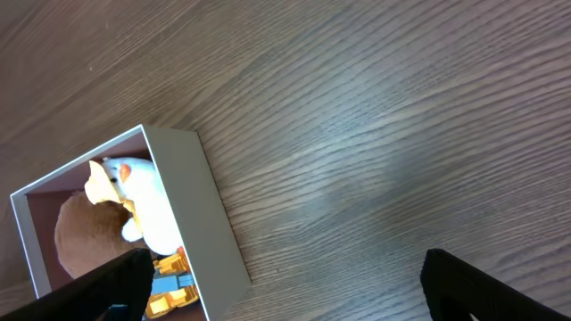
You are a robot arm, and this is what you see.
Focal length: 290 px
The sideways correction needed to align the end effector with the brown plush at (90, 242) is 20 cm to the left.
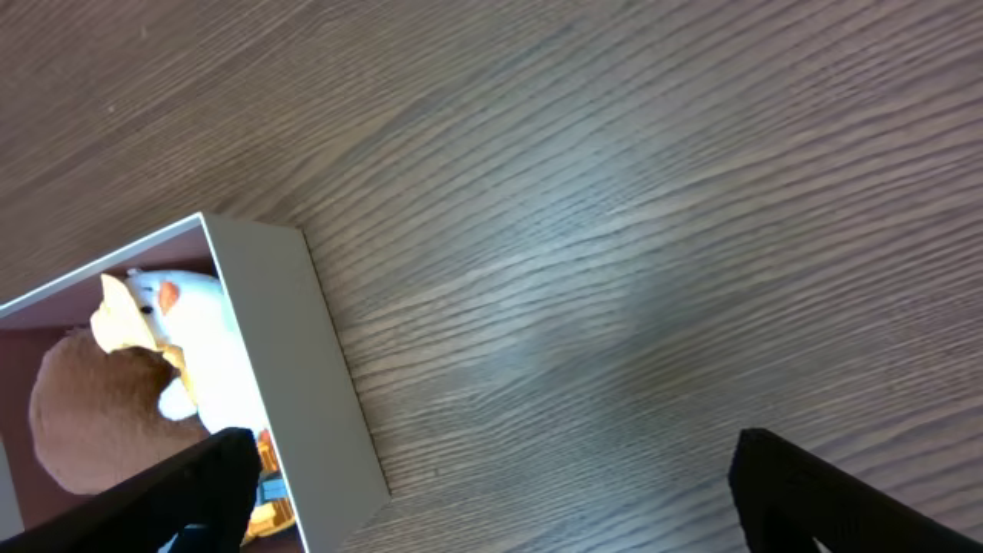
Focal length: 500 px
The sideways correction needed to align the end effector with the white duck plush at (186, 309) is 18 cm to the left.
